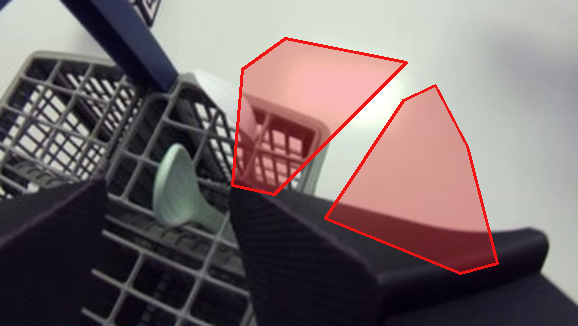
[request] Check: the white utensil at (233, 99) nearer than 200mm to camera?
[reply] Yes
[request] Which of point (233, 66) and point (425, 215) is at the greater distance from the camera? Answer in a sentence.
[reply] Of point (233, 66) and point (425, 215), the one farther from the camera is point (233, 66).
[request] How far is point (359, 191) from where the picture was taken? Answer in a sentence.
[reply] In camera coordinates, point (359, 191) has a depth of 264mm.
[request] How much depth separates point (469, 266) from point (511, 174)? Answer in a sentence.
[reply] Taking point (469, 266) as the reference, point (511, 174) is farther away by 211mm.
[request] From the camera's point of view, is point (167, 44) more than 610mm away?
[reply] No
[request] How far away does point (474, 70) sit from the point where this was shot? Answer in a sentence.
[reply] Relative to the camera, point (474, 70) sits at a depth of 292mm.
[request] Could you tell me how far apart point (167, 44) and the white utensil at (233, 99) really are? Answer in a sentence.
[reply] The estimated distance from the white utensil at (233, 99) to point (167, 44) is 203mm.
